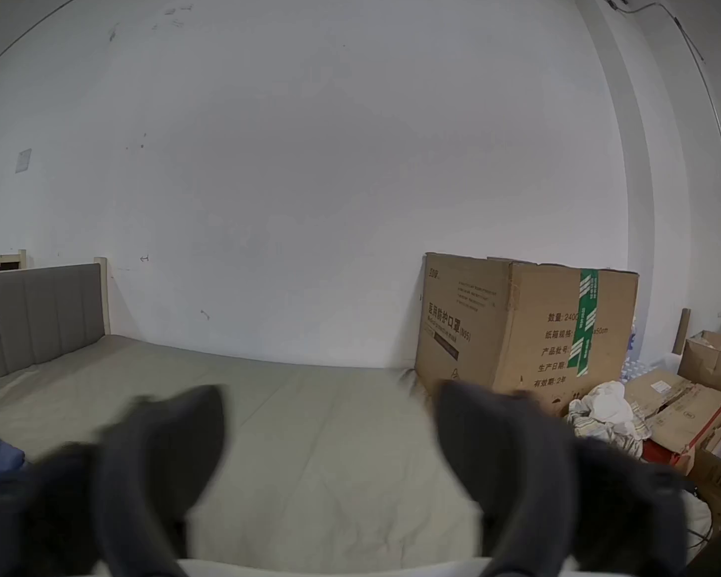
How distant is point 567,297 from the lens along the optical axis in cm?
56.7

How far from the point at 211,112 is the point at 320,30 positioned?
0.664 m

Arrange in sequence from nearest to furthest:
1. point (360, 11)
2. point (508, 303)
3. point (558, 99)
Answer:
point (508, 303)
point (360, 11)
point (558, 99)

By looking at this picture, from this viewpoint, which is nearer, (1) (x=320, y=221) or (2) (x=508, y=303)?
(2) (x=508, y=303)

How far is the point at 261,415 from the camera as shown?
0.734 meters

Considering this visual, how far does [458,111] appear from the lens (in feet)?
3.513

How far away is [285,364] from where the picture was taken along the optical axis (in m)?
1.130

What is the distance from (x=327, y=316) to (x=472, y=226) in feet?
2.397

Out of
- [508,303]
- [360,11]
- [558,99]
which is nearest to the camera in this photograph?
[508,303]

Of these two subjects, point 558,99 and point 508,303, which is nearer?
point 508,303

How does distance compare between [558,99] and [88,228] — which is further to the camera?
[558,99]

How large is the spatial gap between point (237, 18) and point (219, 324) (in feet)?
5.101

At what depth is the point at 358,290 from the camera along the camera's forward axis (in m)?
1.154

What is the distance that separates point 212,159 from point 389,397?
3.883 ft

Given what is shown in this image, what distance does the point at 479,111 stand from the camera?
1.077 metres

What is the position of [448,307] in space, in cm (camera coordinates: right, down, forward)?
(28.6, 6.6, 89.8)

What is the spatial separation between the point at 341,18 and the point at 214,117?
0.804 meters

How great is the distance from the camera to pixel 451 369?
2.706 ft

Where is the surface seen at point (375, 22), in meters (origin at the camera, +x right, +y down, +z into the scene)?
(0.108, -1.285, 0.966)

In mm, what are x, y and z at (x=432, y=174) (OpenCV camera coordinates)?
(310, -471, 1107)

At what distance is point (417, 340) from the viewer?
121.0cm

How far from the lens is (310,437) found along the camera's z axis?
67.4 cm

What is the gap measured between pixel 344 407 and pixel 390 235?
677mm
